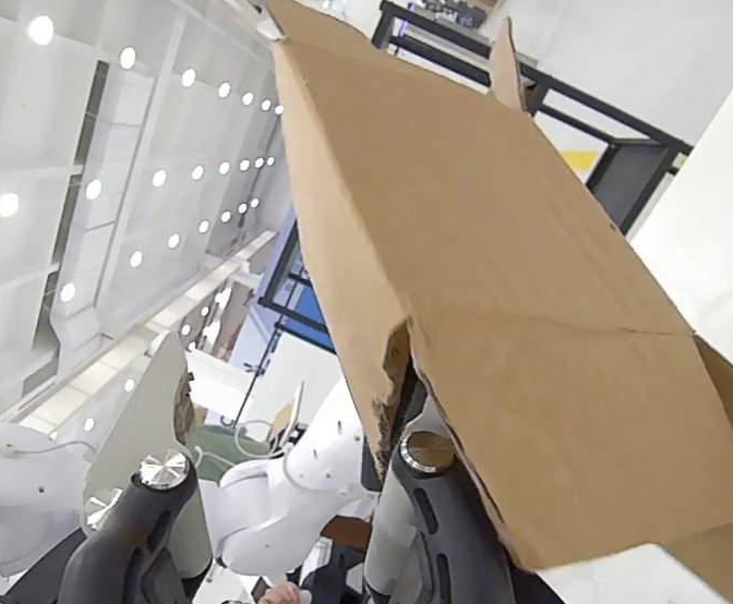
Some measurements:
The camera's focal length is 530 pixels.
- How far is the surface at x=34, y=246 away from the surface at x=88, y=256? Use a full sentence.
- The segment joining the surface at x=34, y=246 and the surface at x=88, y=256 has a length of 0.7 m.
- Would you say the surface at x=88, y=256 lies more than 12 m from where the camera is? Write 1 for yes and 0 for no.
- 0
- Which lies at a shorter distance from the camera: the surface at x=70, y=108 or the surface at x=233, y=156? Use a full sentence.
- Comparing the surface at x=70, y=108 with the surface at x=233, y=156, the nearer to the camera is the surface at x=70, y=108.
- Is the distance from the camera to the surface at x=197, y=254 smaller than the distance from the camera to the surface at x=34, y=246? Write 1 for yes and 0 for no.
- 0
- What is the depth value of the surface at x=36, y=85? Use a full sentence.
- Seen from the camera, the surface at x=36, y=85 lies at a depth of 3.9 m.
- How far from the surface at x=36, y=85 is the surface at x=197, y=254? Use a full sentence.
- The Euclidean distance from the surface at x=197, y=254 to the surface at x=36, y=85 measures 2.9 m.
